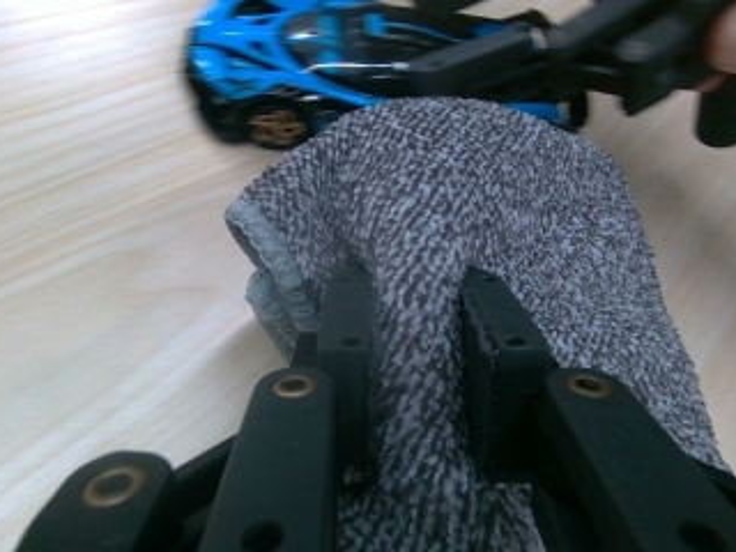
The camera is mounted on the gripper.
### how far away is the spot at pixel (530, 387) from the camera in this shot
Maybe 69 millimeters.

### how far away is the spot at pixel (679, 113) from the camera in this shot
Maybe 273 millimeters.

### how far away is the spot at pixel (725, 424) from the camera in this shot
Maybe 186 millimeters.

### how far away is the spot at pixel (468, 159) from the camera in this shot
Maybe 91 millimeters.

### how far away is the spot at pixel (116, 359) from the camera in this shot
Maybe 133 millimeters.

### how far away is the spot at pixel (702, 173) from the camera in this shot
Maybe 254 millimeters.

